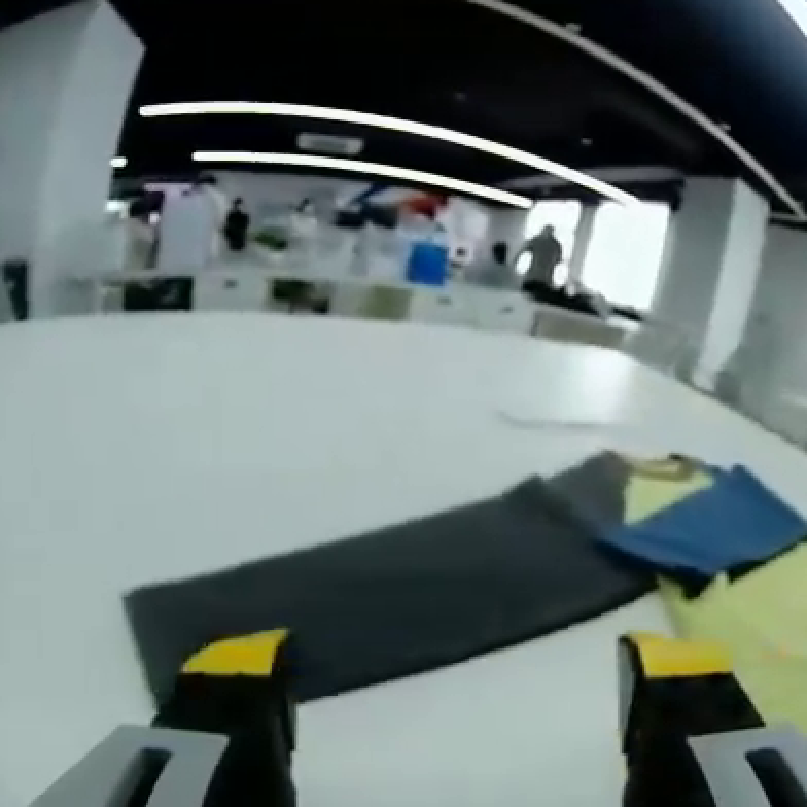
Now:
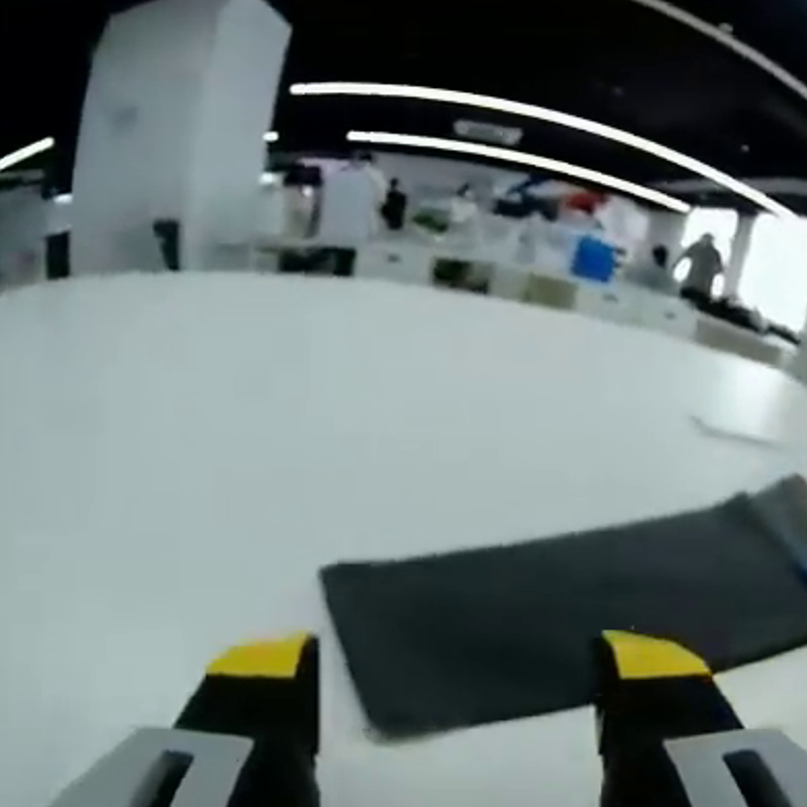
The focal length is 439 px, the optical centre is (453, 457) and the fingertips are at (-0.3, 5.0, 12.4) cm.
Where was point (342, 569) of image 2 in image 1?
[143, 592]
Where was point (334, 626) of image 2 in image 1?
[136, 643]
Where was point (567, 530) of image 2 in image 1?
[359, 530]
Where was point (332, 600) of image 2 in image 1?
[135, 620]
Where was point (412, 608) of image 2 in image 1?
[200, 620]
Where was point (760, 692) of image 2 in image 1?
[551, 665]
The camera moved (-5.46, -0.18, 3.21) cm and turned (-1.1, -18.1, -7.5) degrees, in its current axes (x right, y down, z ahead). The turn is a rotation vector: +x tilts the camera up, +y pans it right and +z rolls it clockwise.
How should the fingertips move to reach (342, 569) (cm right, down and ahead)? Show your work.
Match in image 1: (143, 592)
Lens distortion: too large to triangulate
Estimated depth: about 19.9 cm
Right of the camera: about -5.2 cm
Down from the camera: about 5.3 cm
From the fingertips = (right, down, depth) - fingertips = (-5.2, 5.3, 19.9) - (-0.3, 5.0, 12.4) = (-4.9, 0.3, 7.5) cm
Between the fingers? no
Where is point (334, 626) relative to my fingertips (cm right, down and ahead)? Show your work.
Match in image 1: (136, 643)
Lens distortion: too large to triangulate
Estimated depth: about 16.9 cm
Right of the camera: about -5.0 cm
Down from the camera: about 7.1 cm
From the fingertips = (right, down, depth) - fingertips = (-5.0, 7.1, 16.9) - (-0.3, 5.0, 12.4) = (-4.7, 2.1, 4.5) cm
Between the fingers? no
